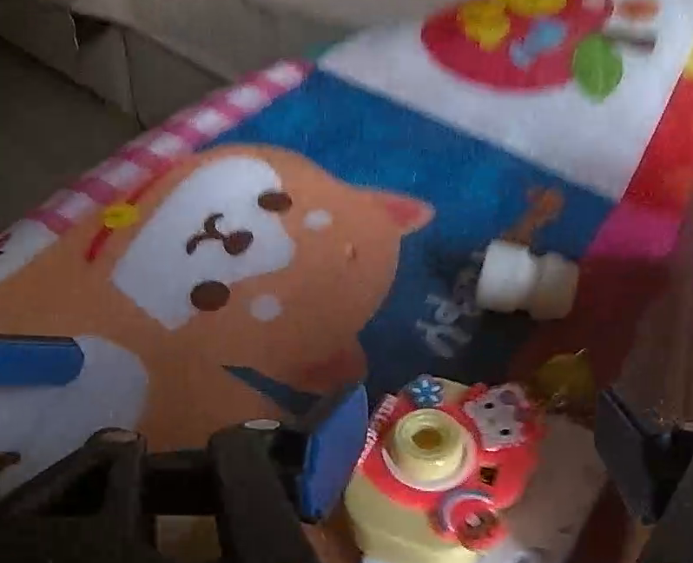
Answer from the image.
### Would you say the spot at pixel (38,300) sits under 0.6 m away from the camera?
Yes.

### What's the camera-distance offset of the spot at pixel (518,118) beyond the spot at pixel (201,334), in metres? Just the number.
0.090

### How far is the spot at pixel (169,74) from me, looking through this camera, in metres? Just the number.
1.119

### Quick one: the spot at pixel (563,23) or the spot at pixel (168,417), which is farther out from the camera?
spot at pixel (563,23)

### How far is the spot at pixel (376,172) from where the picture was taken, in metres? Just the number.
0.330

